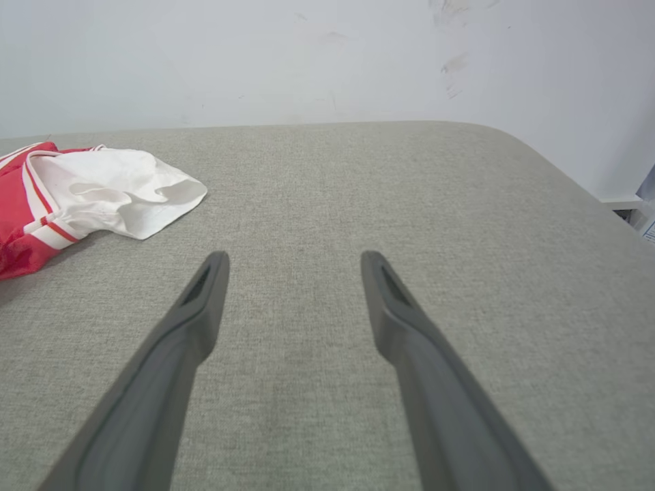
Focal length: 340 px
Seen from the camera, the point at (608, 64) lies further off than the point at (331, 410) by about 45.2cm.
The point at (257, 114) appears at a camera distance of 57.7cm.
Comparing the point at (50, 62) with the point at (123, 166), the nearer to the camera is the point at (123, 166).
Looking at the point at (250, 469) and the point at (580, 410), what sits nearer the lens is the point at (250, 469).
